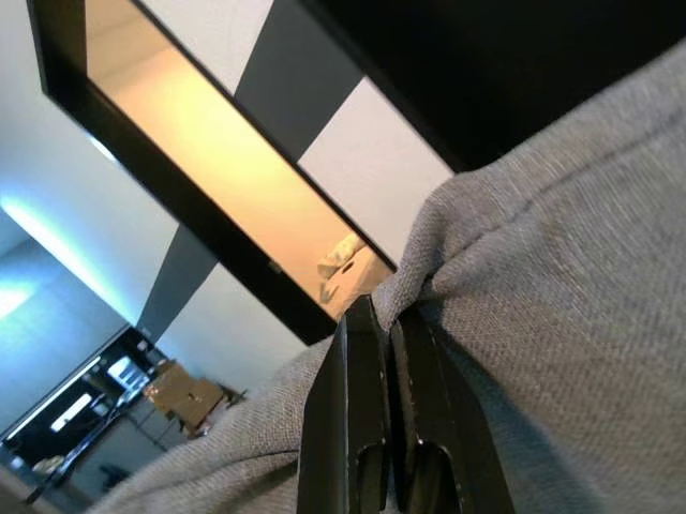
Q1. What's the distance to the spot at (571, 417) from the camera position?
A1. 3.4 in.

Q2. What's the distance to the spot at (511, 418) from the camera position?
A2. 3.6 in.

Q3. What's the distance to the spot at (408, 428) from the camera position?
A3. 2.8 in.

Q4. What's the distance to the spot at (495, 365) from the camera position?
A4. 3.6 in.

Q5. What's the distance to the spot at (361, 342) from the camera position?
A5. 3.4 in.

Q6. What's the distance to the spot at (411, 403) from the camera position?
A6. 3.0 in.

